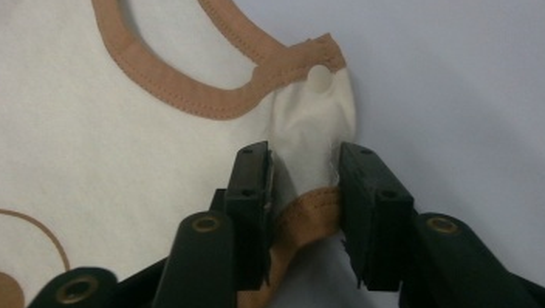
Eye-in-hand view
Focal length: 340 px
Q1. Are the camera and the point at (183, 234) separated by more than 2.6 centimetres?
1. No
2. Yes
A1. 2

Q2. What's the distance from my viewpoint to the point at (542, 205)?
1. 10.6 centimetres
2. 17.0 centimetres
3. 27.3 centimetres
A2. 1

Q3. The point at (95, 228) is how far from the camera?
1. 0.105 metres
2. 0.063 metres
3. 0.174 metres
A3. 1

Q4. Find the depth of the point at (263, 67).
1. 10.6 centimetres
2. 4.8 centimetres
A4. 1

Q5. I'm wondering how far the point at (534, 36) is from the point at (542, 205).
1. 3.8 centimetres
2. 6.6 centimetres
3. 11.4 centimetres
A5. 2

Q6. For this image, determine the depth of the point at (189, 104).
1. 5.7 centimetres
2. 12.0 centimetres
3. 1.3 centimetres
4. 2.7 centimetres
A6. 2

